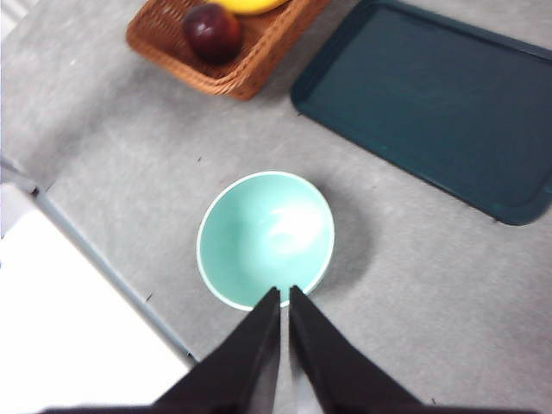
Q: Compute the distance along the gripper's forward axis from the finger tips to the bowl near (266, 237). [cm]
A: About 23.7cm, forward only.
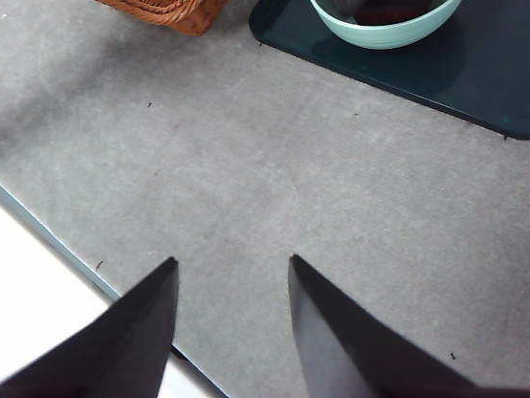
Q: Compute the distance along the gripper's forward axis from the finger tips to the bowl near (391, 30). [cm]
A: About 20.7cm, forward only.
